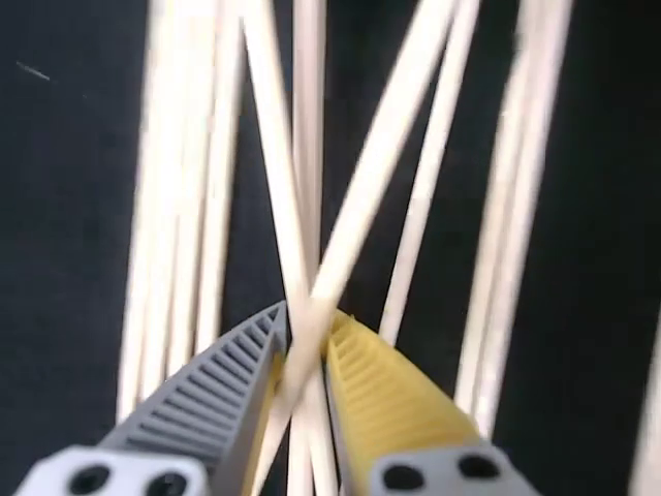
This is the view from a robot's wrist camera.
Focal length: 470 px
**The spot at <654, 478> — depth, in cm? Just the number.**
15.3

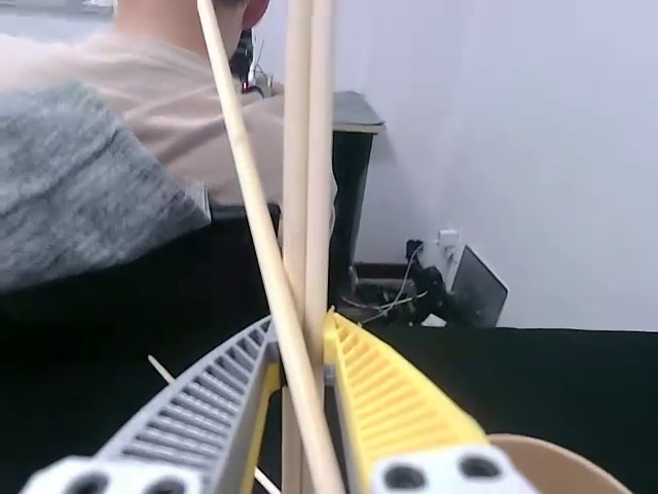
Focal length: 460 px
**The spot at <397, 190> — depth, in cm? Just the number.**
143.1

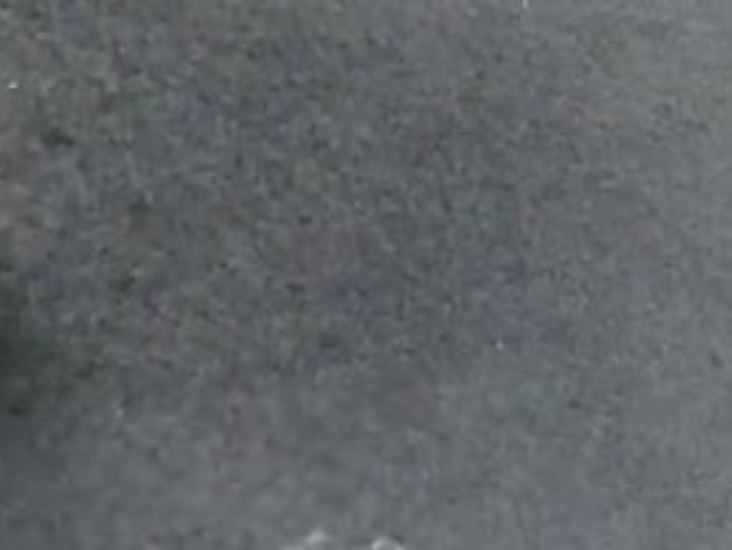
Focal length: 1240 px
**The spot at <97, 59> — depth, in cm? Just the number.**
21.9

